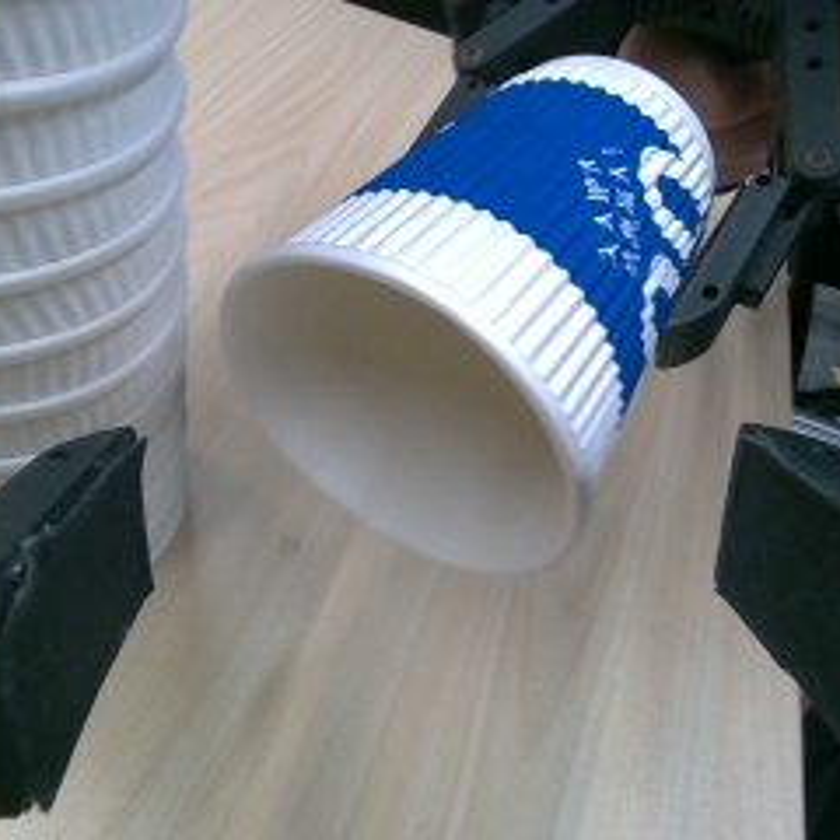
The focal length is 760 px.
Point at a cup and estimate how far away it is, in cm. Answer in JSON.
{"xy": [516, 323], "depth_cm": 11.1}
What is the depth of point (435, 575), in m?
0.223
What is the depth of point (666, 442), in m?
0.278
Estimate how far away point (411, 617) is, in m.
0.213
